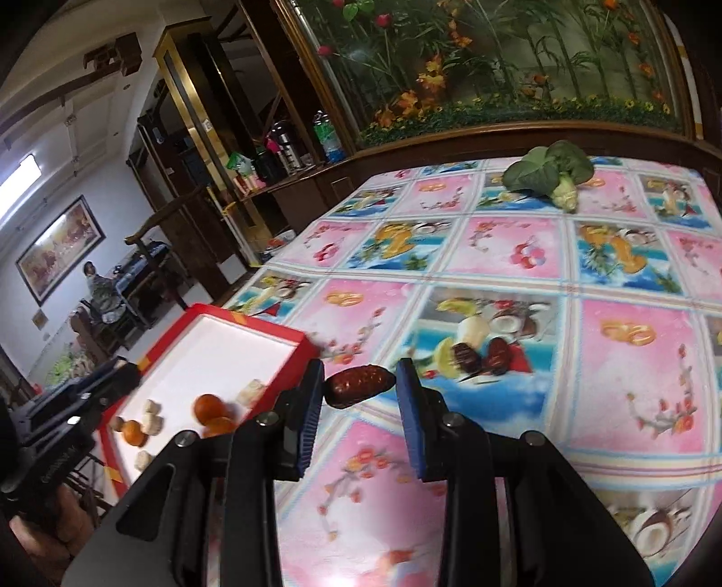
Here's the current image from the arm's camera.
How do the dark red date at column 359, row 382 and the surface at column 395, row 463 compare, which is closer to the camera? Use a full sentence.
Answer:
Checking the dark red date at column 359, row 382 against the surface at column 395, row 463, the one with less depth is the dark red date at column 359, row 382.
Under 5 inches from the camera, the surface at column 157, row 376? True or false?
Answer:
False
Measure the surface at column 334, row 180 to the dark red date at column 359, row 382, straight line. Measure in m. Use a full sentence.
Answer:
A straight line from the surface at column 334, row 180 to the dark red date at column 359, row 382 would be 1.508 meters long.
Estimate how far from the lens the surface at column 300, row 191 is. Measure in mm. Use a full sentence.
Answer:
Looking through the camera, the surface at column 300, row 191 is about 1512 millimeters away.
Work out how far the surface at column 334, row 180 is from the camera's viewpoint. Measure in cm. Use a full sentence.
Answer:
The surface at column 334, row 180 sits 144.5 centimeters from the camera.
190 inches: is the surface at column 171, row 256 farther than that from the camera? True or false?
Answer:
False
